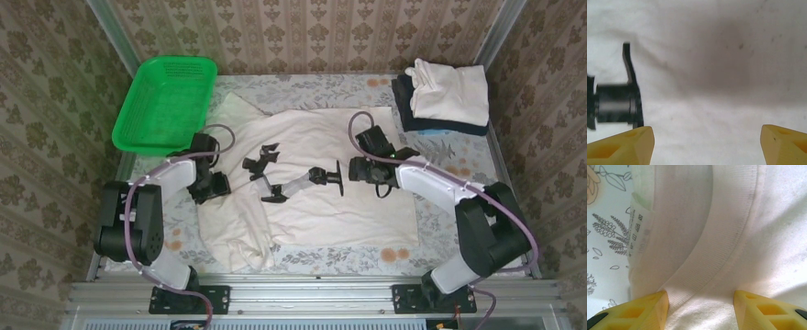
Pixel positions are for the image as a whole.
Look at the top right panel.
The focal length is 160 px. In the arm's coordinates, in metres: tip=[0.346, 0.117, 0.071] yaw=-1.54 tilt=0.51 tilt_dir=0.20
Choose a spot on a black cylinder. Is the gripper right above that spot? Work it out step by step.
Black cylinder: at (618, 104)
Spot straight below the gripper: (712, 113)
Error right in the picture ≈ -0.094 m
Error up in the picture ≈ 0.008 m
Picture right, in the arm's axes = (cos(yaw), sin(yaw)) = (cos(-1.54), sin(-1.54)) = (0.031, -1.000)
Picture up, in the arm's axes = (-sin(yaw), cos(yaw)) = (1.000, 0.031)
Move = error right × picture right + error up × picture up = -0.094 × (0.031, -1.000) + 0.008 × (1.000, 0.031) = (0.005, 0.094) m
Target = tip + move = (0.346, 0.117) + (0.005, 0.094) = (0.351, 0.211) m
Distance to move = √(0.005² + 0.094²) = 0.094 m
Lined up (within 0.02 m)? 0.094 ≥ 0.02, so no
